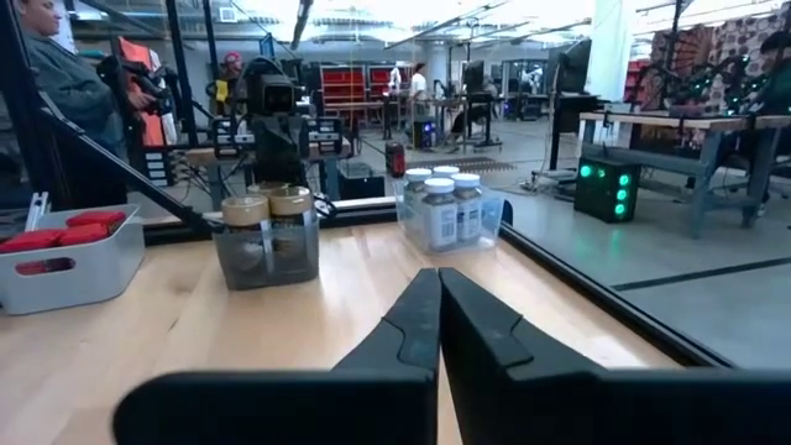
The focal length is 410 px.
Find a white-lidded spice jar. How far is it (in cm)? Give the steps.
Position in the image: (467, 193)
Endpoints: (466, 173), (471, 240)
Apparent size = sqrt((471 - 466)^2 + (240 - 173)^2) = 67 px
Physical size: about 10.6 cm
Depth = focal length * physical size / apparent size = 410 * 10.6 / 67 = 64.9 cm
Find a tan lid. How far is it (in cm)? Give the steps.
Position in the image: (245, 210)
Endpoints: (223, 213), (269, 209)
Apparent size = sqrt((269 - 223)^2 + (213 - 209)^2) = 46 px
Physical size: about 5.5 cm
Depth = focal length * physical size / apparent size = 410 * 5.5 / 46 = 49.0 cm
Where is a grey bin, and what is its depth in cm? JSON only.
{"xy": [108, 258], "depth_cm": 51.2}
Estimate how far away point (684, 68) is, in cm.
351.8
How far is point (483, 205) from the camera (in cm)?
62.1
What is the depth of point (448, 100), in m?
4.992
